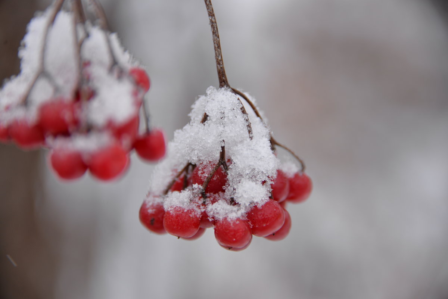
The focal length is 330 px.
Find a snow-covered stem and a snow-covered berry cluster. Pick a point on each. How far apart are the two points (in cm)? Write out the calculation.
Snow-covered stem: at (214, 170), depth ~ 8.3 cm
Snow-covered berry cluster: at (224, 177), depth ~ 9.0 cm
Offset in the image plane ~ 0.3 cm
Depth offset = 9.0 - 8.3 = 0.7 cm
Total distance = sqrt(offset in the image plane**2 + depth offset**2) = sqrt(0.3**2 + 0.7**2) = 0.8 cm
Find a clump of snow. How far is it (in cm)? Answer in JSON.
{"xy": [208, 150], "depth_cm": 9.0}
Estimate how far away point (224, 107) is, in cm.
8.6
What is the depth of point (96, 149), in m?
0.06
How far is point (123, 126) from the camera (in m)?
0.06
